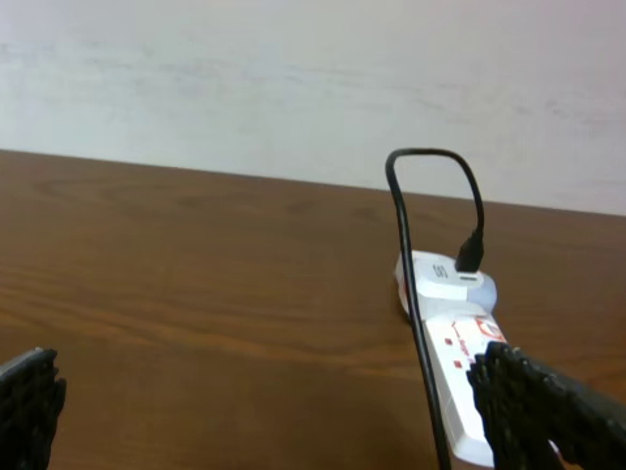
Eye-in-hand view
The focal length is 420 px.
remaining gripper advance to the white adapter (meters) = 0.20
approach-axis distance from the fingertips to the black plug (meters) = 0.22
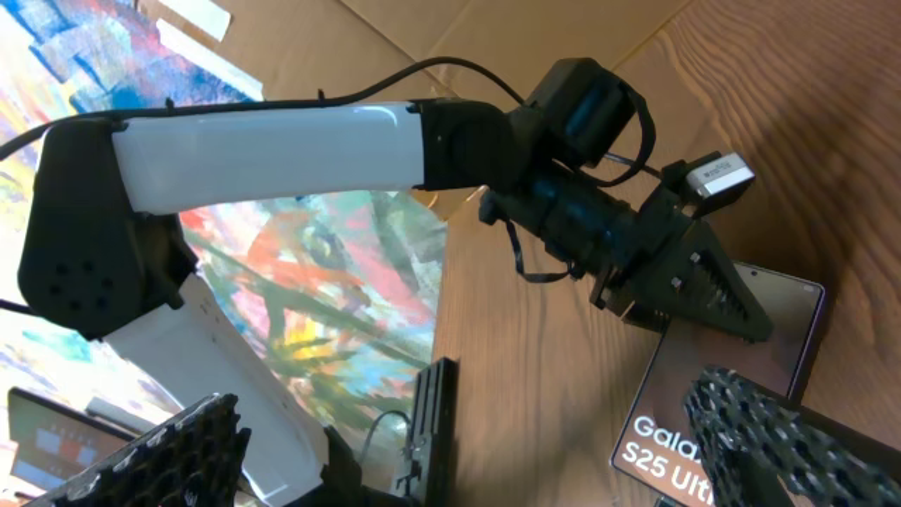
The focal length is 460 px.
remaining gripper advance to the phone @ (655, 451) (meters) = 0.13
